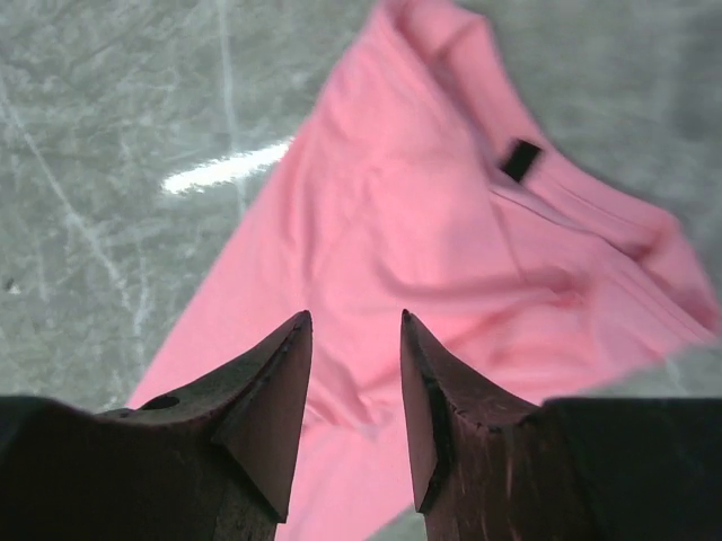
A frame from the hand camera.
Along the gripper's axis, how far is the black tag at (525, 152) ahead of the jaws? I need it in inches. 4.3in
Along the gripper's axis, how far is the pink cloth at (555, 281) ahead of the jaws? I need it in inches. 2.8in
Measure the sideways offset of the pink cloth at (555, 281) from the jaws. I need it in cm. right by 10.7cm
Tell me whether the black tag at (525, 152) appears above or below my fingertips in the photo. above
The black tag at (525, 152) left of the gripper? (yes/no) no
